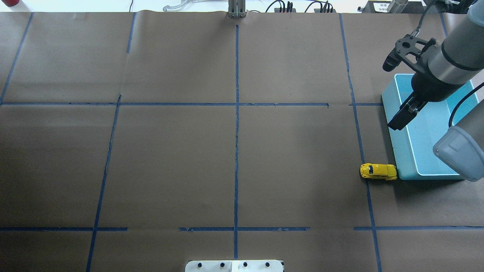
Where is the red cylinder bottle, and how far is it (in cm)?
(9, 3), 116.2 cm
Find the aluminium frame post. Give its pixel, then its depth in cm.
(236, 8), 99.2 cm
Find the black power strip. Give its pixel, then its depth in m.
(289, 8), 1.123 m
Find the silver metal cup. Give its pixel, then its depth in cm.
(394, 6), 107.6 cm
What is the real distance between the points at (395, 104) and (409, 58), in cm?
37.5
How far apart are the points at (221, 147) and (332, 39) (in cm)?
59.0
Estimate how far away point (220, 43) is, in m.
0.98
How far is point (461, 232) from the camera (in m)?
0.76
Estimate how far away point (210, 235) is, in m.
0.75
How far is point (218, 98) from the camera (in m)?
0.90
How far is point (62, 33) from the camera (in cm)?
99.0
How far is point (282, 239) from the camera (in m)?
0.74
